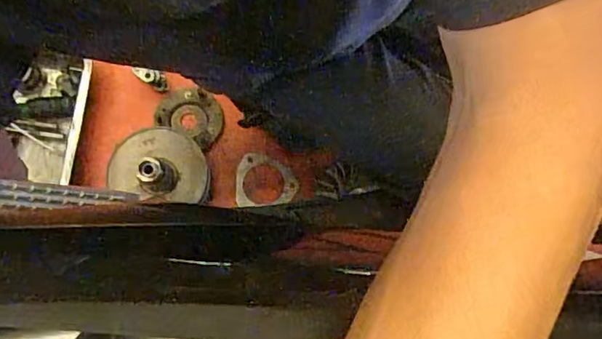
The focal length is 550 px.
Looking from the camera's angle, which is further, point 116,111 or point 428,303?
point 116,111

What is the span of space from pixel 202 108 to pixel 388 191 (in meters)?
0.429

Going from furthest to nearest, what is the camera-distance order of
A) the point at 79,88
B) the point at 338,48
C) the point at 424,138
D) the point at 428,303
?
the point at 79,88, the point at 424,138, the point at 338,48, the point at 428,303

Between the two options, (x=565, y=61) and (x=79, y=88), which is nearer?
(x=565, y=61)

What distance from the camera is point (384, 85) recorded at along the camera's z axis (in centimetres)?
60.7

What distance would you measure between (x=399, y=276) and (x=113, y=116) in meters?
0.816

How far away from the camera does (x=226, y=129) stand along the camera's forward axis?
0.908 metres

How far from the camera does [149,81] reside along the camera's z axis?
2.883 ft

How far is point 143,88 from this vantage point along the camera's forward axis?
0.934 metres

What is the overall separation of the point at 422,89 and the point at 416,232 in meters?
0.409

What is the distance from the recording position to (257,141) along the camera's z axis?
901 millimetres

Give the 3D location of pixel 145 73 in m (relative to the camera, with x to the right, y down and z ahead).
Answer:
(-0.248, -0.154, 0.872)

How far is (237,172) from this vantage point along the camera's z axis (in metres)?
0.892

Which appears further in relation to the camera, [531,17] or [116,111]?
[116,111]

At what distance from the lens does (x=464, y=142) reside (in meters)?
0.194

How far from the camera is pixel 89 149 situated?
35.34 inches

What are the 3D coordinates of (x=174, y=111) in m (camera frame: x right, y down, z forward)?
(-0.211, -0.097, 0.912)

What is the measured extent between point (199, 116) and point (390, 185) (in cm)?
42.8

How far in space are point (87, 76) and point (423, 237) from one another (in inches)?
31.42

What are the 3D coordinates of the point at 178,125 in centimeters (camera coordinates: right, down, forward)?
(-20.3, -7.3, 90.3)

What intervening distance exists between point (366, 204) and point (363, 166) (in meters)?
0.043

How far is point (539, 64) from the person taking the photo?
182mm

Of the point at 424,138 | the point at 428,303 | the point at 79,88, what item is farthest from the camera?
the point at 79,88
